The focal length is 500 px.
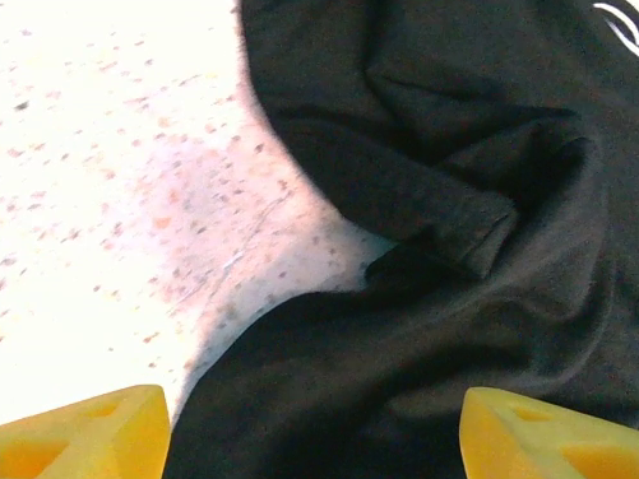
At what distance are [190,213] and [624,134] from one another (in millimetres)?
189

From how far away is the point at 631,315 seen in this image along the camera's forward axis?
7.94 inches

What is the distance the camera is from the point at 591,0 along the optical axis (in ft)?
0.695

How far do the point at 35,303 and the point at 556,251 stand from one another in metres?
0.162

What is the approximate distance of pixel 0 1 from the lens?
6.33 inches

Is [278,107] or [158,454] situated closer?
[158,454]

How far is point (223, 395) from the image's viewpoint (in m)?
0.161

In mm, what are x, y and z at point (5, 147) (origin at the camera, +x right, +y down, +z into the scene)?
(-102, -30, 157)

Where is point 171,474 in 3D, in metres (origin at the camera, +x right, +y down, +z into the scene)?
(-0.047, 0.074, 0.156)

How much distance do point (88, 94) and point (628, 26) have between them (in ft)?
0.742

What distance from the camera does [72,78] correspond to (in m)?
0.164

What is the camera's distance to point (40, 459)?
72mm

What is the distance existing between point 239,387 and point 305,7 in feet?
0.458

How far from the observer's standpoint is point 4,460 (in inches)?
2.70

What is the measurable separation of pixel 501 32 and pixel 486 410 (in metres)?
0.173

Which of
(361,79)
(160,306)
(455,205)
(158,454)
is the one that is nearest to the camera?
(158,454)

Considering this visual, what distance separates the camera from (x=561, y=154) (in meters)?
0.155

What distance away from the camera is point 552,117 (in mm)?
159

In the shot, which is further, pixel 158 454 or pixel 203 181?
pixel 203 181

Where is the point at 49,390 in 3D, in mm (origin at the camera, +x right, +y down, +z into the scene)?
(-85, 48, 154)

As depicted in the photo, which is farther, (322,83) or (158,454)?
(322,83)

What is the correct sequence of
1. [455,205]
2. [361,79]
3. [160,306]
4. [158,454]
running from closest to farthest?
[158,454], [455,205], [160,306], [361,79]

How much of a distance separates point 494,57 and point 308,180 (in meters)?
0.093
